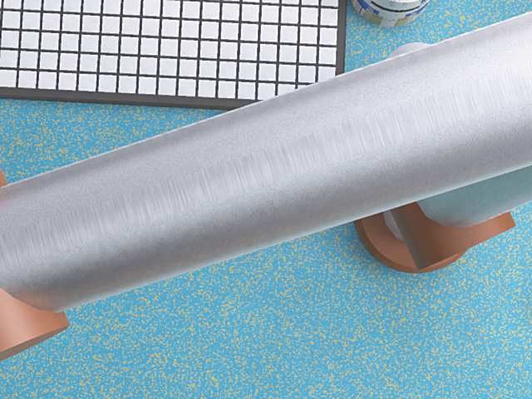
closer one? the keyboard at 168,50 / the spot at pixel 308,211
Format: JSON
Answer: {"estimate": "spot at pixel 308,211"}
Estimate how far from the lens the spot at pixel 76,98 is. Report lengths in mm. Format: JSON
Answer: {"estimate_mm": 1220}
Quick one: depth of the spot at pixel 177,42? Report lengths in mm. Format: JSON
Answer: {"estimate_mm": 1226}
Depth to the spot at pixel 162,191, please. Report lengths in mm. Format: JSON
Answer: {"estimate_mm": 606}
